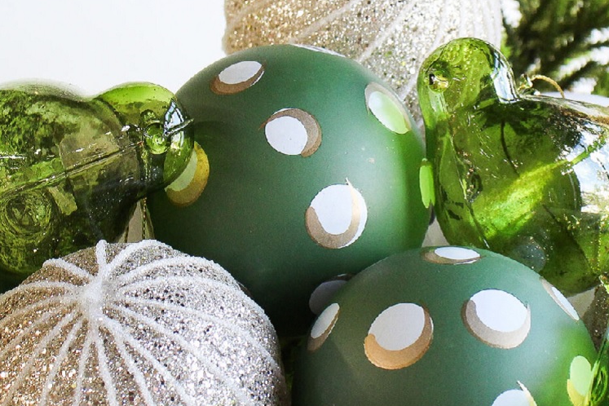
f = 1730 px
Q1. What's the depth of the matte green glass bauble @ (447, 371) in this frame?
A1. approx. 53.3 cm

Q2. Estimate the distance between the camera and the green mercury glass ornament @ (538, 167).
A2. approx. 58.8 cm

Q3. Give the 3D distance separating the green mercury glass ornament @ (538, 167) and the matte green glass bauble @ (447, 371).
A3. approx. 8.7 cm

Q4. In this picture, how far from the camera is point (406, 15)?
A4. approx. 67.9 cm

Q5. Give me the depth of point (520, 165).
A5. approx. 58.9 cm

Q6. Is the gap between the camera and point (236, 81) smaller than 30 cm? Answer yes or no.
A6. no

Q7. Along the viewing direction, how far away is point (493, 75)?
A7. approx. 60.4 cm

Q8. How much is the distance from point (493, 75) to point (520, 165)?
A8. approx. 3.5 cm

